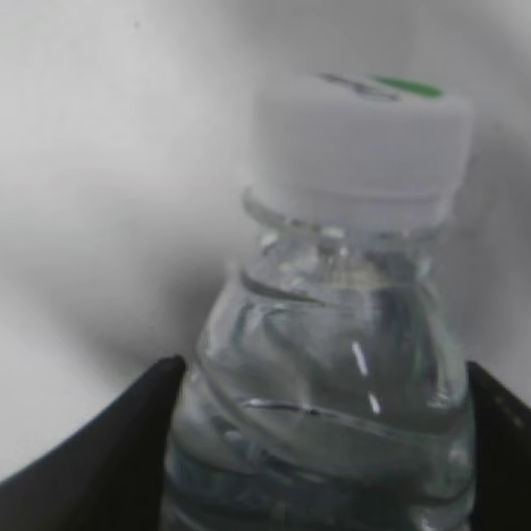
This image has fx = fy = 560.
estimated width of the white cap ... 31 mm.
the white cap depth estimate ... 115 mm.
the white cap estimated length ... 45 mm.
